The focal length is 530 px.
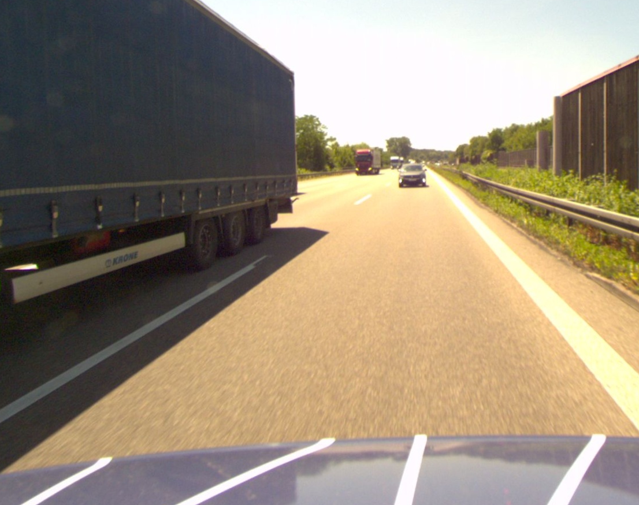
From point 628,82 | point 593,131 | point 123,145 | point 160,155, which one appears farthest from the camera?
point 593,131

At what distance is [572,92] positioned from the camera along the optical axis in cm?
1301

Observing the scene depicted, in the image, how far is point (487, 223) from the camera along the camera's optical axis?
13.2 metres

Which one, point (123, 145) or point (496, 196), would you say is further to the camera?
point (496, 196)

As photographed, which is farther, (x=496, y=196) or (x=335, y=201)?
(x=335, y=201)

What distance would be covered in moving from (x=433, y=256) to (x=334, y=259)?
174cm

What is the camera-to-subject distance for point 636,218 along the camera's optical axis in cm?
749

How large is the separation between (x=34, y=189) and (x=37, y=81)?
0.94 meters

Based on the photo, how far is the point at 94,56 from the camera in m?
5.64

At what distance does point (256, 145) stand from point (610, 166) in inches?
300

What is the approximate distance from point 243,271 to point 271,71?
196 inches

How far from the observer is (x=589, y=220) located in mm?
7619

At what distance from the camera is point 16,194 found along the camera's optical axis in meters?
4.81

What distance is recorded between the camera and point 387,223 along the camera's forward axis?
14.4 meters

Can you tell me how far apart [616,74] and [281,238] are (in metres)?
8.34

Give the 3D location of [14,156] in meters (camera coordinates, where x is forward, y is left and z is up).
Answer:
(4.76, 2.39, 0.82)

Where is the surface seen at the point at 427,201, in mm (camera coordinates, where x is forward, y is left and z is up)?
(21927, -4694, 2136)

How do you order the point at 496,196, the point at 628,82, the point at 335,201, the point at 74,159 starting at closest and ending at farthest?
the point at 74,159 → the point at 628,82 → the point at 496,196 → the point at 335,201

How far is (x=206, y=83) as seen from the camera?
8.24m

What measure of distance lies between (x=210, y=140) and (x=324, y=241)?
13.7 ft

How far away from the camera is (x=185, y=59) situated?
7.57m

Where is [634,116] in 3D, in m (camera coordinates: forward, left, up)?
(9.09, -6.16, 2.59)

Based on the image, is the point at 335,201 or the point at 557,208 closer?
the point at 557,208
